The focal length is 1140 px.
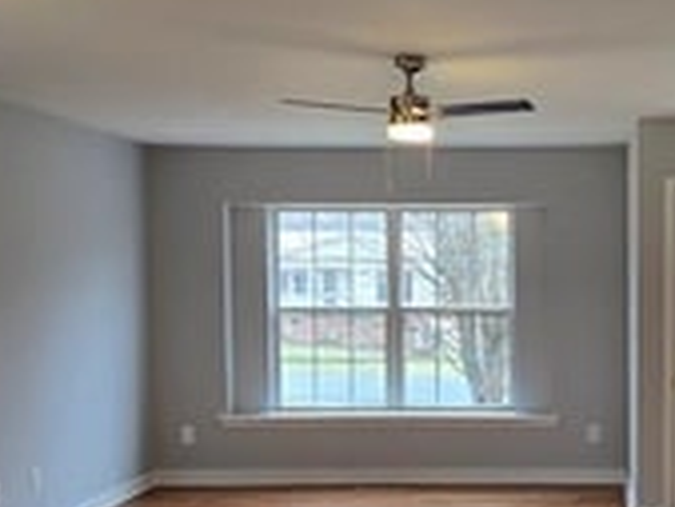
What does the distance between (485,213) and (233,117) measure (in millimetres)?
1943

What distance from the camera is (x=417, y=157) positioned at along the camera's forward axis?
753 centimetres

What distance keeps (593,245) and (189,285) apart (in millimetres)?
2656

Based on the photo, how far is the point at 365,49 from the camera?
14.2ft

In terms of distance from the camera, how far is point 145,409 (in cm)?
781

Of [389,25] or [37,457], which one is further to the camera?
[37,457]

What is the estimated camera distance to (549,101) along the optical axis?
5.47m

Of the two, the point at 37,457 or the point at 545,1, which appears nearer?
the point at 545,1

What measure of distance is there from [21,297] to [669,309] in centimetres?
333

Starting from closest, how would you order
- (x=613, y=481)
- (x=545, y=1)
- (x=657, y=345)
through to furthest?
(x=545, y=1), (x=657, y=345), (x=613, y=481)

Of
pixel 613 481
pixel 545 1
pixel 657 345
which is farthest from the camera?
pixel 613 481

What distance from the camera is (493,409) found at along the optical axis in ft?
24.8

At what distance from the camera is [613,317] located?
7.31 metres

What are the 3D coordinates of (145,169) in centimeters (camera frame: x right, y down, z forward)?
(-116, -52, 784)

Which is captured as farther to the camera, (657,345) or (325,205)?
(325,205)

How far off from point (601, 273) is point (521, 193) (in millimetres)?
740

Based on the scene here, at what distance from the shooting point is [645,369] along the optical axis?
607 cm

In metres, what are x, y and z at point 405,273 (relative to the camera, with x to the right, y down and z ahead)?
(0.48, 0.14, 7.66)

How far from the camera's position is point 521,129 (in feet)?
21.6

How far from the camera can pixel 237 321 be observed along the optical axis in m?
7.82

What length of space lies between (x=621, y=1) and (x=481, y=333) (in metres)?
4.31

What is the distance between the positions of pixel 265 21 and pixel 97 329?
3.56 meters

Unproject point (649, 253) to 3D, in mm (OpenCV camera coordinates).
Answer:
(1701, -8, 6023)
